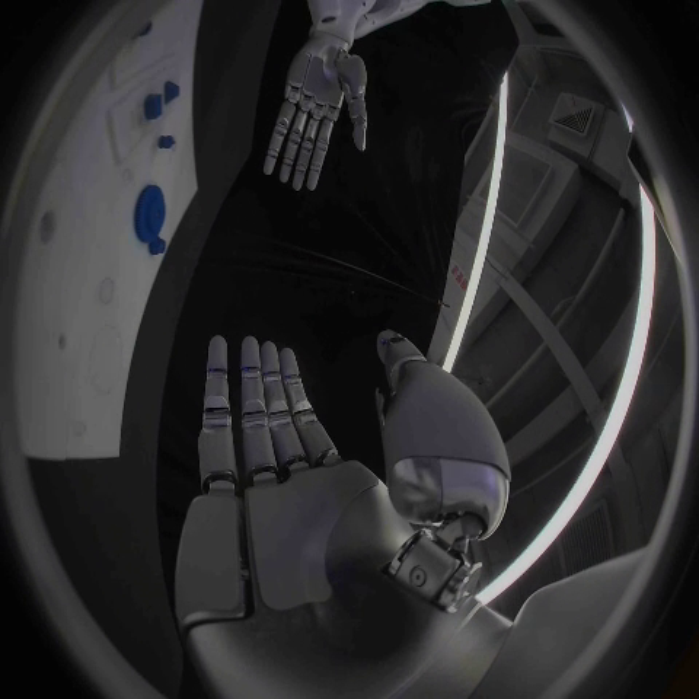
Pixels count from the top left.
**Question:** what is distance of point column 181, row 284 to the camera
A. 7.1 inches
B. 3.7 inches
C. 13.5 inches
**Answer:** C.

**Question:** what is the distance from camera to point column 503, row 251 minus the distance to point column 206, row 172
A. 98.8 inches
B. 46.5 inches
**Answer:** B.

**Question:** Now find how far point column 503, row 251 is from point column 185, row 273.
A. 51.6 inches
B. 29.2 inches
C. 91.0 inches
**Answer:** C.

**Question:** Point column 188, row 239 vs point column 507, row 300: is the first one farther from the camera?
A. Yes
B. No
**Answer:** B.

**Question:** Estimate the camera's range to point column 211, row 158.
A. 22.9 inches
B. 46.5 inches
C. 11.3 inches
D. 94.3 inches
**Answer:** C.

